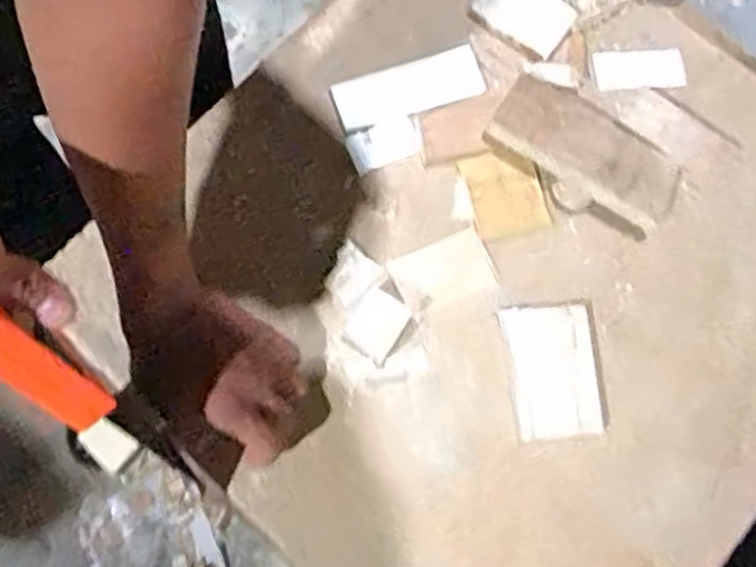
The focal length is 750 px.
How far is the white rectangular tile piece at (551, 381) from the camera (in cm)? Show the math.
Opposite edges: (542, 306), (562, 439)
True size ≈ 10.1 cm
Size in pixels = √((562 - 542)² + (439 - 306)²) = 134 px
Distance = focal length · true size / size in pixels = 750 · 10.1 / 134 = 56.5 cm
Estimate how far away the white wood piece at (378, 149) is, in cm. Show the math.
Opposite edges: (350, 156), (419, 131)
True size ≈ 6.0 cm
Size in pixels = √((419 - 350)² + (156 - 131)²) = 73 px
Distance = focal length · true size / size in pixels = 750 · 6.0 / 73 = 61.6 cm
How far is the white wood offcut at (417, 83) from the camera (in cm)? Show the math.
Opposite edges: (336, 112), (479, 67)
True size ≈ 12.3 cm
Size in pixels = √((479 - 336)² + (112 - 67)²) = 150 px
Distance = focal length · true size / size in pixels = 750 · 12.3 / 150 = 61.5 cm
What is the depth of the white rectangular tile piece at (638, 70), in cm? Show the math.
Opposite edges: (592, 71), (685, 67)
True size ≈ 7.8 cm
Size in pixels = √((685 - 592)² + (71 - 67)²) = 93 px
Distance = focal length · true size / size in pixels = 750 · 7.8 / 93 = 62.9 cm
